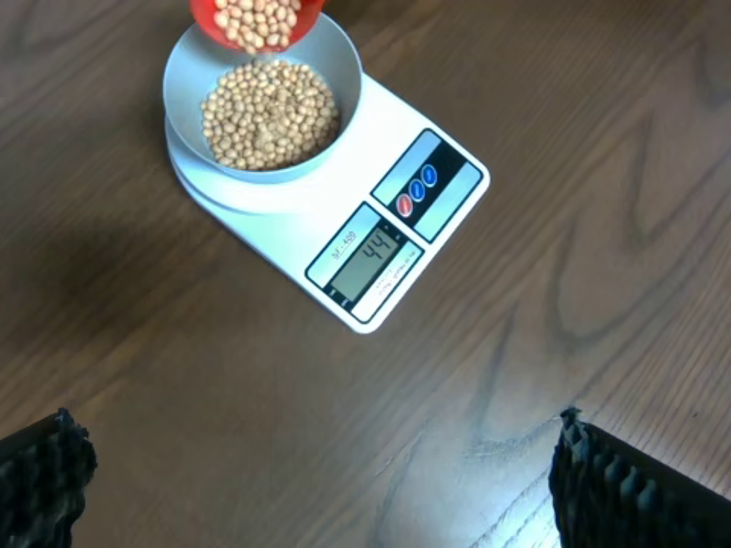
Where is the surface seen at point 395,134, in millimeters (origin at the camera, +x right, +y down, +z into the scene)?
(21, -100, 359)

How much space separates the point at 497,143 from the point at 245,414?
10.78 inches

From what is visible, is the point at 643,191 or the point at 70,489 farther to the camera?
the point at 643,191

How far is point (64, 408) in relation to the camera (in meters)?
0.318

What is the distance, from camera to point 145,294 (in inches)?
13.41

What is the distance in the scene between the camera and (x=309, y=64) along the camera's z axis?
34.0 cm

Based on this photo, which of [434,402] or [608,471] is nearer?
[608,471]

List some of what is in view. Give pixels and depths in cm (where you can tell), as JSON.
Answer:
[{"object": "scoop", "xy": [258, 15]}, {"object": "bowl", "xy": [183, 92], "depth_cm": 30.3}]

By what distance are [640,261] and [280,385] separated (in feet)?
0.907

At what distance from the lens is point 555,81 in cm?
40.7

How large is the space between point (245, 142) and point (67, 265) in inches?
6.33

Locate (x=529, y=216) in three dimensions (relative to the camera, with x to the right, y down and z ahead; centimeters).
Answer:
(12.1, -4.3, 37.9)

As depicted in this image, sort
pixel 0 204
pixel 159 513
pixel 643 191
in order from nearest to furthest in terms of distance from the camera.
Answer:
pixel 159 513
pixel 0 204
pixel 643 191

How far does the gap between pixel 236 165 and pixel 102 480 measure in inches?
8.87

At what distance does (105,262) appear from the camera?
34.3cm

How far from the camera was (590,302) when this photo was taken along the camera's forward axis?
14.50 inches

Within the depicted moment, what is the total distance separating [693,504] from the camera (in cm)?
6.9

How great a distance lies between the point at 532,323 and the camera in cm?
36.1
